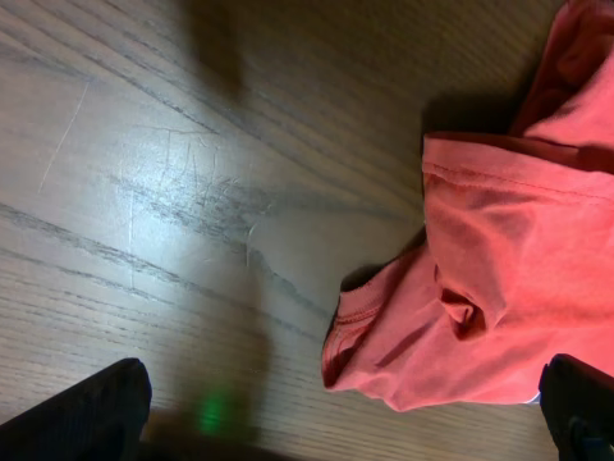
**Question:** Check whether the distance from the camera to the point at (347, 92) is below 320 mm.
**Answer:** Yes

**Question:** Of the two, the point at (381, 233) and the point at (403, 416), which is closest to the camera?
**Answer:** The point at (381, 233)

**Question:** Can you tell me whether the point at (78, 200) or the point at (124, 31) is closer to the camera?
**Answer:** The point at (124, 31)

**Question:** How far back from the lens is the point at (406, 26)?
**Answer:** ~167 mm

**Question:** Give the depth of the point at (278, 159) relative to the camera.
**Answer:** ~186 mm

